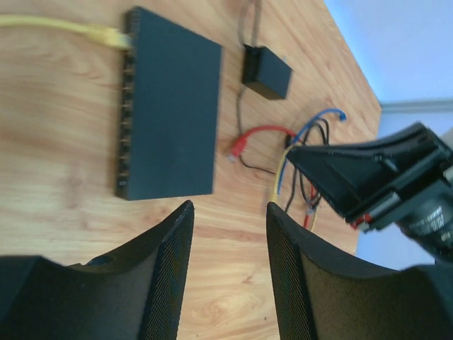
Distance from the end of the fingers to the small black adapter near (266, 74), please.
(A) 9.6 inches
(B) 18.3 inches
(A) 9.6 inches
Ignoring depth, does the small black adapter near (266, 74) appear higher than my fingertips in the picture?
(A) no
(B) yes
(B) yes
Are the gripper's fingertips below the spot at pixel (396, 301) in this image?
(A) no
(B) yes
(A) no
